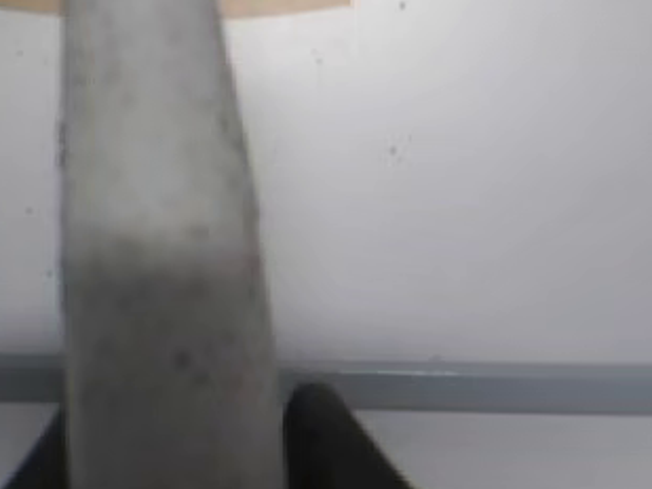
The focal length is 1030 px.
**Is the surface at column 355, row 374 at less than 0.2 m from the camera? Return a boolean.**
true

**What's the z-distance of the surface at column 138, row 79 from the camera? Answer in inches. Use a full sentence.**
From the lens, the surface at column 138, row 79 is about 4 in away.

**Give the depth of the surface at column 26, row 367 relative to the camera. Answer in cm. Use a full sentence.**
Measured from the camera, the surface at column 26, row 367 is 16 cm away.

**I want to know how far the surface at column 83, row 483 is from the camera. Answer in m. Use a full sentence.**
Looking through the camera, the surface at column 83, row 483 is about 0.09 m away.

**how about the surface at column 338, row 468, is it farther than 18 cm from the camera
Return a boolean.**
false

